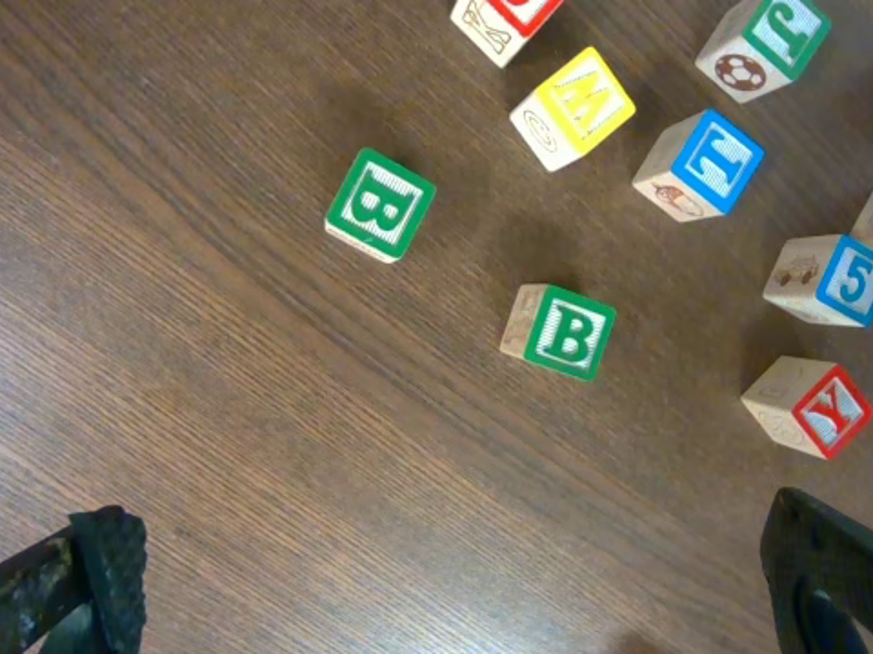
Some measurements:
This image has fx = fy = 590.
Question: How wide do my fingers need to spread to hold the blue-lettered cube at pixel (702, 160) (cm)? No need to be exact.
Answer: Close to 4 cm.

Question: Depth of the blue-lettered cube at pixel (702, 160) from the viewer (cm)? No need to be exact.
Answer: The camera is 23 cm from the blue-lettered cube at pixel (702, 160).

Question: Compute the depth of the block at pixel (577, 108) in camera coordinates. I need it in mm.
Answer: 216 mm.

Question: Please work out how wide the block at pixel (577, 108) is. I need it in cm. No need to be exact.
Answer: It's about 4 cm across.

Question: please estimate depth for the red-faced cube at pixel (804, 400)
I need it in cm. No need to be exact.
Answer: The camera is 24 cm from the red-faced cube at pixel (804, 400).

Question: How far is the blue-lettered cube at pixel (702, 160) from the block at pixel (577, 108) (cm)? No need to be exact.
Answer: The distance is about 5 cm.

